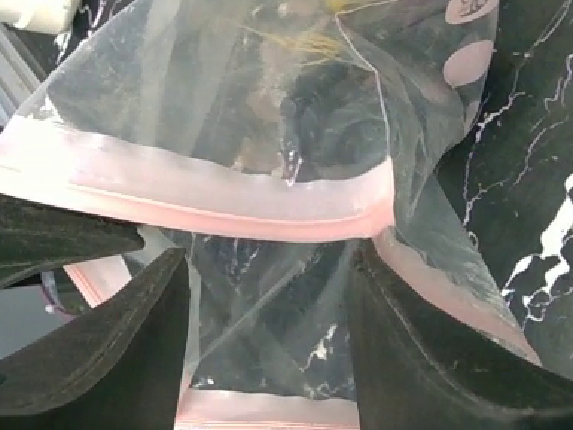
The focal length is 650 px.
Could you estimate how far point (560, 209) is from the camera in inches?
12.30

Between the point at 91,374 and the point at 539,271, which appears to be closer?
the point at 91,374

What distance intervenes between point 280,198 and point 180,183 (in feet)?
0.070

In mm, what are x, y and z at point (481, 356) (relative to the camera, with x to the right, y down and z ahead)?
(25, 18, 85)

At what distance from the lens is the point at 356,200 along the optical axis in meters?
0.140

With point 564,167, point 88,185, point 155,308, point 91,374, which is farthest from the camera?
point 564,167

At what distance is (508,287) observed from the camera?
332mm

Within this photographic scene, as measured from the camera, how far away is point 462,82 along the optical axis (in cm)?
31.6

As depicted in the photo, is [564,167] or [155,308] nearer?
[155,308]

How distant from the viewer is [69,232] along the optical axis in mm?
152

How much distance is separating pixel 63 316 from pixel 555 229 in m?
0.464

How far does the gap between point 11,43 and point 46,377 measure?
0.683 m

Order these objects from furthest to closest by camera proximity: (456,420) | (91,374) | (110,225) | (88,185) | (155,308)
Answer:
1. (110,225)
2. (88,185)
3. (155,308)
4. (91,374)
5. (456,420)

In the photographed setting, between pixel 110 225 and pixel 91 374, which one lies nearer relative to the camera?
pixel 91 374

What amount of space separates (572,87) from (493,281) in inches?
4.10

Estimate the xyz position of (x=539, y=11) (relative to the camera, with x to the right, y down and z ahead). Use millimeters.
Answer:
(124, -100, 311)

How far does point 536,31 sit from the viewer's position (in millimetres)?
313

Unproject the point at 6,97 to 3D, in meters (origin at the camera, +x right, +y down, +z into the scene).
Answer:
(-0.303, -0.127, 0.684)

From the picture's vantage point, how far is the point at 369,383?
102 millimetres

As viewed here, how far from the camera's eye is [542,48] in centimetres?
31.2

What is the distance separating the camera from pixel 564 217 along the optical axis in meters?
0.311

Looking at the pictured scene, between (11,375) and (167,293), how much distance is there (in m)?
0.040
